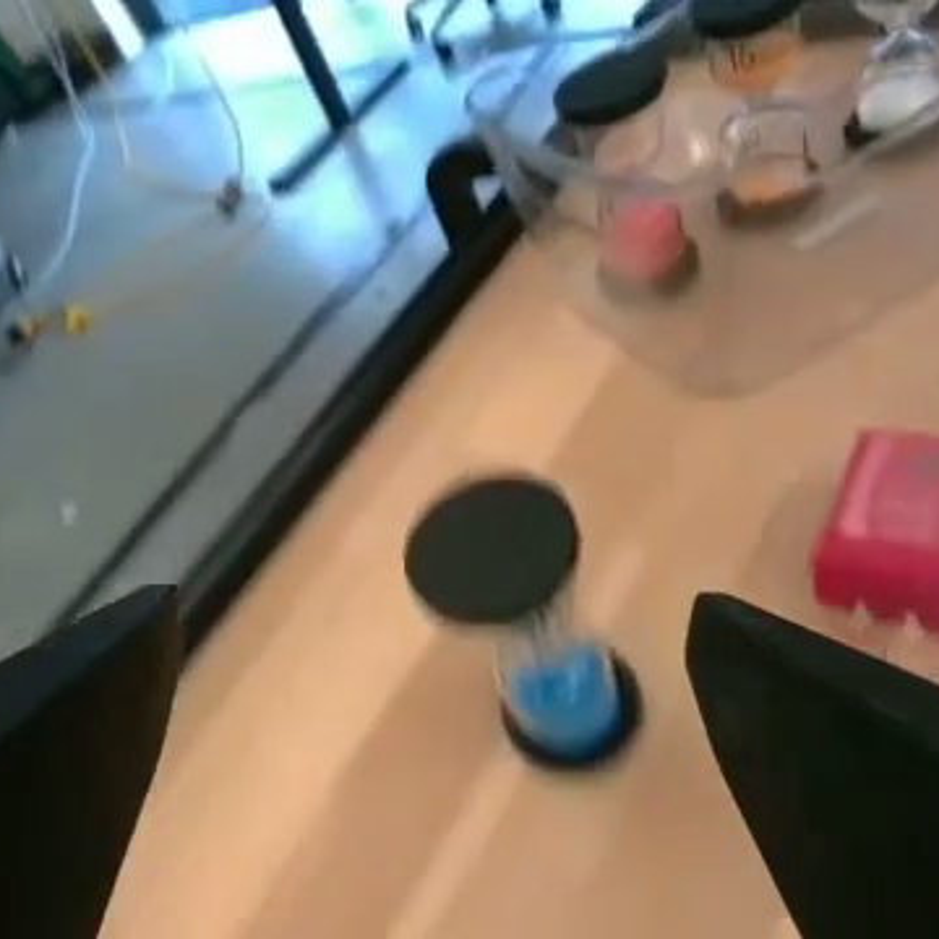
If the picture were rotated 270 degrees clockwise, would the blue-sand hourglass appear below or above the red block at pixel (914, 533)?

below

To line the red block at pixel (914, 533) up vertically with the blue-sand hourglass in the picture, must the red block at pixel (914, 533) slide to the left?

yes

